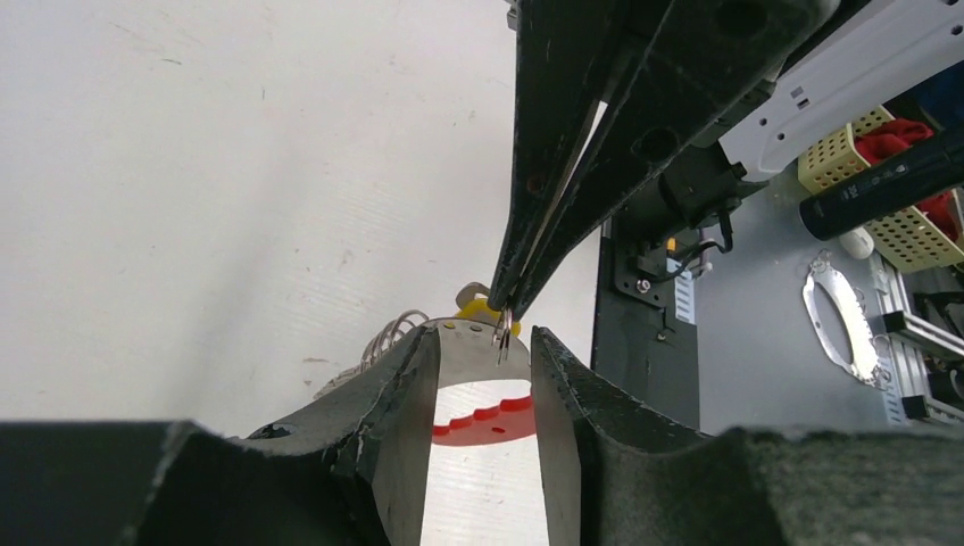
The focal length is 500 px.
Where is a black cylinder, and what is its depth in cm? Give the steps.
Location: (922, 171)
Edge pixels: (879, 164), (899, 210)
Size in the image = √((899 - 879)² + (210 - 164)²) = 50 px
Actual size ≈ 6.5 cm
Depth = focal length · actual size / size in the image = 500 · 6.5 / 50 = 65.0 cm
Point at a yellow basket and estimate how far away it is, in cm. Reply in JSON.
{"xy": [912, 243], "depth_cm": 75.9}
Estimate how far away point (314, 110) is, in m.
0.428
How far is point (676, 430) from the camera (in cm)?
7.2
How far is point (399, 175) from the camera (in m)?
0.441
